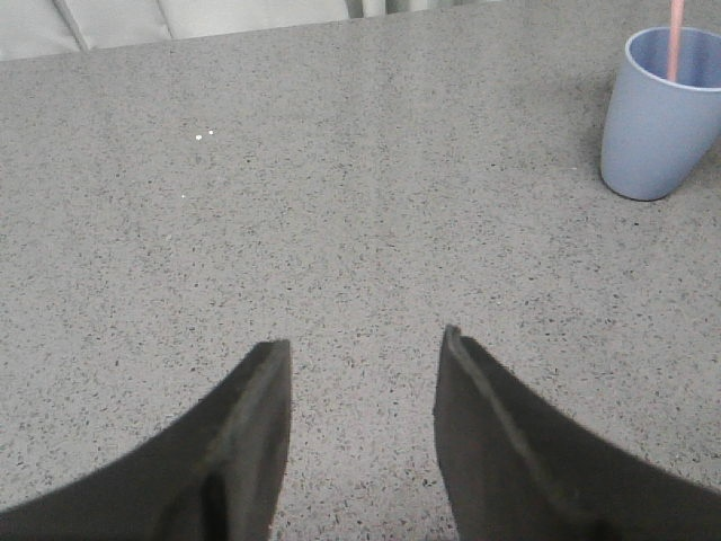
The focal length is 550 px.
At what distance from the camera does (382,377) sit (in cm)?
33.2

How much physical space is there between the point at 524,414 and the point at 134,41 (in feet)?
2.091

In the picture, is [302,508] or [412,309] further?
[412,309]

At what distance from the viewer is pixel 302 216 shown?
424mm

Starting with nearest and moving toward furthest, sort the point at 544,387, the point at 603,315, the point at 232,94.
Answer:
the point at 544,387 → the point at 603,315 → the point at 232,94

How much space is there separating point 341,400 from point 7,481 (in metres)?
0.185

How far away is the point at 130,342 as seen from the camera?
0.355 meters

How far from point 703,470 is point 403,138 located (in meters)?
0.319

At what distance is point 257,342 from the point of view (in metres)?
0.350

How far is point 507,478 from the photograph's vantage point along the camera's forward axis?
79 millimetres

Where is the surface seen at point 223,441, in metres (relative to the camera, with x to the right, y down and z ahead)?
(-0.019, 0.027, 0.077)

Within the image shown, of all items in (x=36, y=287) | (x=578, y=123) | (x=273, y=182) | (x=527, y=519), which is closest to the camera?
(x=527, y=519)

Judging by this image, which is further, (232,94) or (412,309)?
(232,94)

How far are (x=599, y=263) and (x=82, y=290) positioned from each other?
0.358 meters

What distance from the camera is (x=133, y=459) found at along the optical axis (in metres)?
0.072

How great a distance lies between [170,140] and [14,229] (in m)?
0.142

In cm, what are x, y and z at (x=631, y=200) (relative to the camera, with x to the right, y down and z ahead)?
(20.6, -3.5, 42.4)

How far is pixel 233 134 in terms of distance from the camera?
0.496 meters

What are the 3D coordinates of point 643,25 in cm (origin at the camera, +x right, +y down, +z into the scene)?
(30.0, -23.4, 59.2)

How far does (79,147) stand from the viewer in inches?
19.36

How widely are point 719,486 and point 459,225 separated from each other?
21.8cm

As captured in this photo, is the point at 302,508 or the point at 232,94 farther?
the point at 232,94

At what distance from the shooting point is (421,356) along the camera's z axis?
34.0 centimetres
